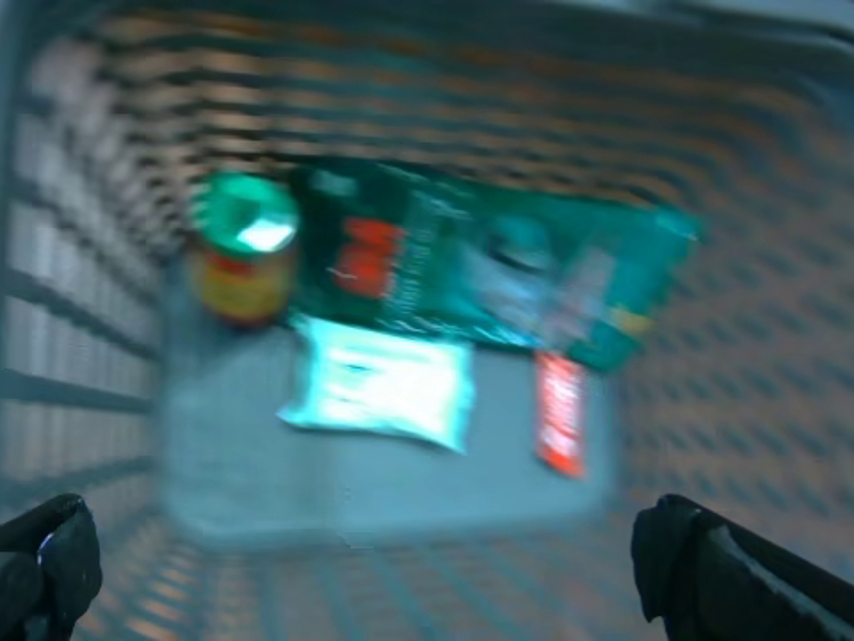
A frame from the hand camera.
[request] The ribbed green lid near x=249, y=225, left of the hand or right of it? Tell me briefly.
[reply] From what I can see, left.
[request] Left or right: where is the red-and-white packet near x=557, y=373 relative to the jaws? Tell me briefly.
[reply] Easy: right.
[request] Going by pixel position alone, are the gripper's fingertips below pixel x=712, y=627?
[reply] No.
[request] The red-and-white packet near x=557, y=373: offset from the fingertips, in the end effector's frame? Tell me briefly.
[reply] It's 144 mm right, 166 mm down and 326 mm forward.
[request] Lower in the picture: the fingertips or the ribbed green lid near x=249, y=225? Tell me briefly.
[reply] The fingertips are lower in the picture.
